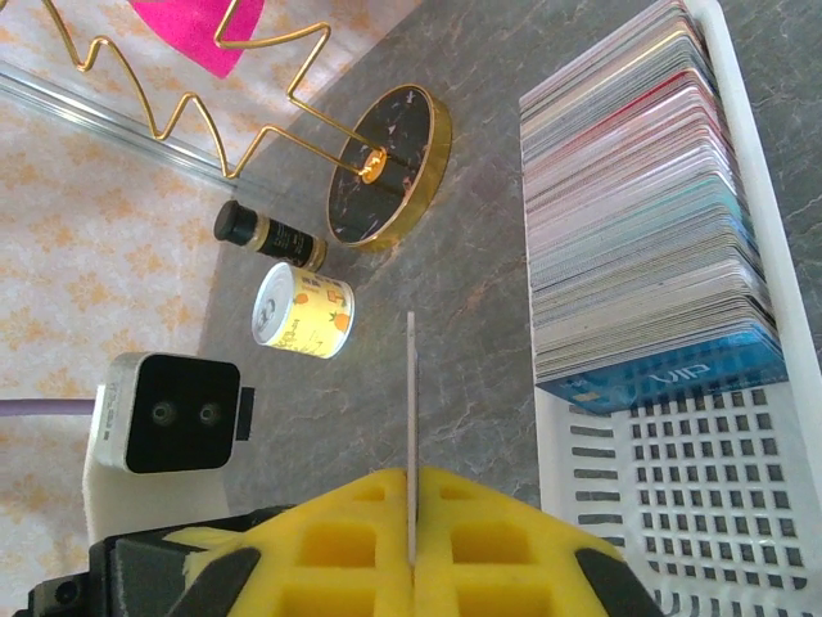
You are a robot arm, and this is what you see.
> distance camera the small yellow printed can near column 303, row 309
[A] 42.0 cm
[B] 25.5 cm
A
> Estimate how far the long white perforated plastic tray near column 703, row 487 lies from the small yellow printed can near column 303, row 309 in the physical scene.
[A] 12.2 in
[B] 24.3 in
A
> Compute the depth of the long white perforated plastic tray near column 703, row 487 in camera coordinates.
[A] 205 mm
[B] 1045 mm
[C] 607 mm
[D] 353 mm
A
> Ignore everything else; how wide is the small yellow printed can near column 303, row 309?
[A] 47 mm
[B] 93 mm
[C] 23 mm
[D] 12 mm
B
